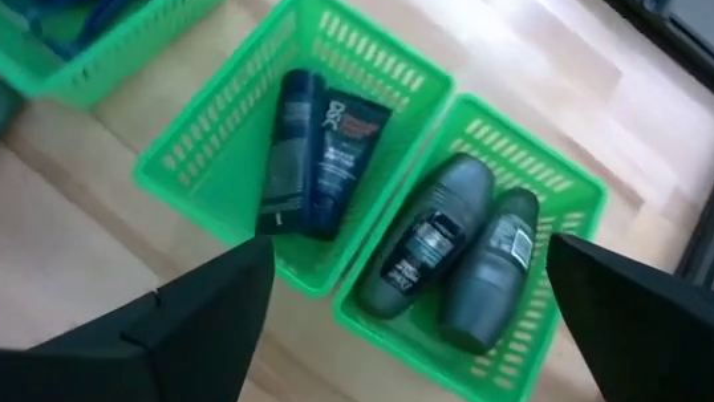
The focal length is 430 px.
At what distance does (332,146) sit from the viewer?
0.272 metres

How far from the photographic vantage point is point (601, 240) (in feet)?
1.034

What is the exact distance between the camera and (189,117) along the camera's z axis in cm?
22.6

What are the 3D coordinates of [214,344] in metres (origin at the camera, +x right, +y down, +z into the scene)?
(-0.025, 0.025, 0.078)

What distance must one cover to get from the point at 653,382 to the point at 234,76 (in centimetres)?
23.0

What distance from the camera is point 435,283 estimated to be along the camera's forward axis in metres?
0.278

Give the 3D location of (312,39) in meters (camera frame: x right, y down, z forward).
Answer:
(-0.029, -0.108, 0.286)

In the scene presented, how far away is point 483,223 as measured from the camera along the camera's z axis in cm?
27.4

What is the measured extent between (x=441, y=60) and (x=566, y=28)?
0.409ft

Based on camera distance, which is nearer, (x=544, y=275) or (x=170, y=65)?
(x=544, y=275)

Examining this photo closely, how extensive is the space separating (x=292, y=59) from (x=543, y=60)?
20.3 cm

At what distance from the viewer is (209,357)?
0.249ft

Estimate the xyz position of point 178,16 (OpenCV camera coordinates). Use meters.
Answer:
(-0.109, -0.113, 0.266)

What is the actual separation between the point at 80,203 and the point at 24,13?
0.119m

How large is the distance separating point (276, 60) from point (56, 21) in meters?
0.135

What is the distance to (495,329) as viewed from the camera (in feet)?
0.793

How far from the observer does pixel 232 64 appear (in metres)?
0.234

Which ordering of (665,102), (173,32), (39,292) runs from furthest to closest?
1. (665,102)
2. (173,32)
3. (39,292)

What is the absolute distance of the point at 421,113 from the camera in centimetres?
28.0

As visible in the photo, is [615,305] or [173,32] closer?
[615,305]

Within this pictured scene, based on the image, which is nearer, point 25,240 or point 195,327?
point 195,327

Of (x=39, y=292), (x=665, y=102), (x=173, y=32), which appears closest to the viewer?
(x=39, y=292)
